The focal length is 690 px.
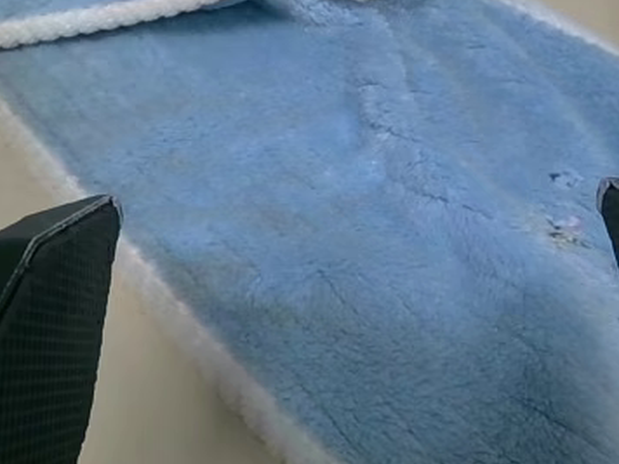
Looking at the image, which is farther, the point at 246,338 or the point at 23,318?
the point at 246,338

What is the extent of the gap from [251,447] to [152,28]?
6.18 inches

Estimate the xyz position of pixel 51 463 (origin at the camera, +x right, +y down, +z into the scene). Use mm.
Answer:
(-28, 25, 76)

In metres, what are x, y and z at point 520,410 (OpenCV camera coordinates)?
(0.043, 0.036, 0.142)

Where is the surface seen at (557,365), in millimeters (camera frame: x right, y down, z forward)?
(53, 28, 150)

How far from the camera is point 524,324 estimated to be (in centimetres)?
15.9

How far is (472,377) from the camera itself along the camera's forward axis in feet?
0.483

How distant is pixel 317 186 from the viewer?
188 mm

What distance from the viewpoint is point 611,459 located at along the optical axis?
135 mm

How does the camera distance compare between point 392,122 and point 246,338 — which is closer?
point 246,338

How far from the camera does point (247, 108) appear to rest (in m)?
0.211

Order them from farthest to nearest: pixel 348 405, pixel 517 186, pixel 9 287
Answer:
pixel 517 186 → pixel 348 405 → pixel 9 287

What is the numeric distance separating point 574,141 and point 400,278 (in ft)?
0.286

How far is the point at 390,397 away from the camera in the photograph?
0.143 metres

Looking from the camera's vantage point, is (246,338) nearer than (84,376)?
No

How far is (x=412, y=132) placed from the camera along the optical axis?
20.7 cm

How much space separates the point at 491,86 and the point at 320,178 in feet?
0.254

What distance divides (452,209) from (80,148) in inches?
4.10

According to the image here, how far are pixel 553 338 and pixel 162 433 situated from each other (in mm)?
87

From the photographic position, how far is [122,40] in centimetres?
23.1

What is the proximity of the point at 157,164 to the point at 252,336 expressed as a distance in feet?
0.205

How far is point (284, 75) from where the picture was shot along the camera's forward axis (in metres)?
0.227

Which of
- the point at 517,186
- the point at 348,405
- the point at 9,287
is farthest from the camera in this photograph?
the point at 517,186
